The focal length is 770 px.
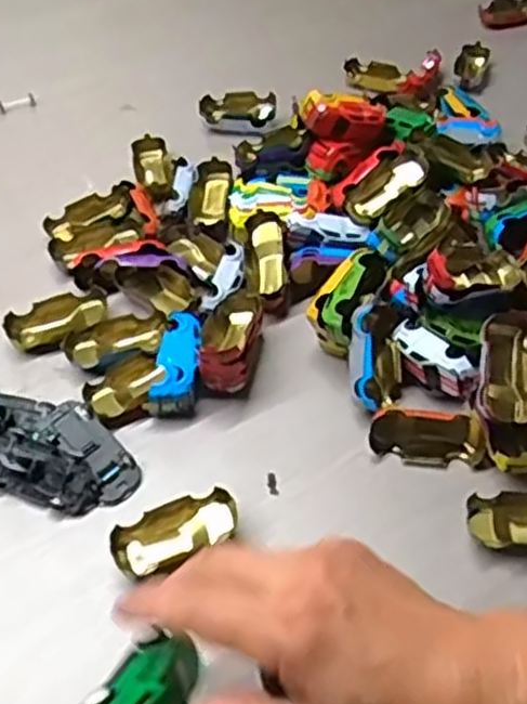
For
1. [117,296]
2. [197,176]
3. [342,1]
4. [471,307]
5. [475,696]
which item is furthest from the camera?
[342,1]

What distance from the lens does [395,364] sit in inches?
18.56

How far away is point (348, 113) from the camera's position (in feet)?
1.818

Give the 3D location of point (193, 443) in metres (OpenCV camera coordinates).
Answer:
(-0.041, 0.053, 0.461)

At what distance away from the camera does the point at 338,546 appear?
0.311 meters

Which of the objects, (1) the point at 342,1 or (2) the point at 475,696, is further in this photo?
(1) the point at 342,1

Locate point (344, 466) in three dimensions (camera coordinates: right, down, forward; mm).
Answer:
(47, 65, 447)

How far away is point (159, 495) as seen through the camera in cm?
43.9

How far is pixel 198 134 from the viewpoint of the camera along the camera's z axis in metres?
0.651

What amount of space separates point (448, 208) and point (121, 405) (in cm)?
26.5

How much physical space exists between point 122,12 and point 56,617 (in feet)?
2.153

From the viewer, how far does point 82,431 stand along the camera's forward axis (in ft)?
1.481

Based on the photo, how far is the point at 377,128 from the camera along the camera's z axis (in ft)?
1.863

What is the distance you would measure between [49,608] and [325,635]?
18.4 centimetres

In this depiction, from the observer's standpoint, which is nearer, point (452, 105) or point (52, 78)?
point (452, 105)

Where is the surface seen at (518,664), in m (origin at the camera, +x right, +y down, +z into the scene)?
(0.094, 0.114, 0.289)

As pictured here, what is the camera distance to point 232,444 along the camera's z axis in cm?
46.1

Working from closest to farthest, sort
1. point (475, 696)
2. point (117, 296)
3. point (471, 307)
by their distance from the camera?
point (475, 696), point (471, 307), point (117, 296)

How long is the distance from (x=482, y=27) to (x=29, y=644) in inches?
25.96

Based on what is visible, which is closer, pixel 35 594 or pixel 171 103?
pixel 35 594

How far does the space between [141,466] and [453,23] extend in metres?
0.549

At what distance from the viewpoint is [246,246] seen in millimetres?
537

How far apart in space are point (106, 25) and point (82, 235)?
358 mm
